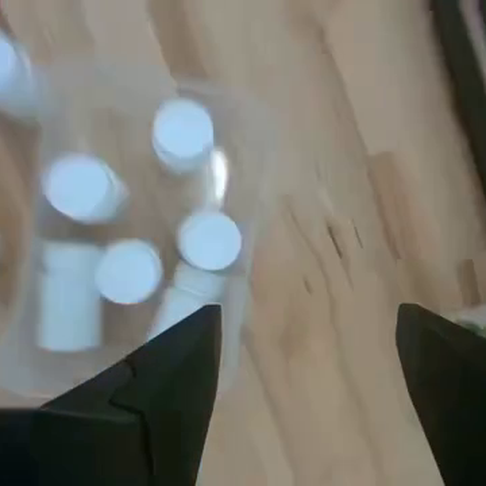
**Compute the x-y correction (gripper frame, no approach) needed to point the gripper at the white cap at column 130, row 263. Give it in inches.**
Left 3.7 in and down 1.8 in

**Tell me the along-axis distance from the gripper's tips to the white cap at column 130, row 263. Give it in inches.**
5.6 in

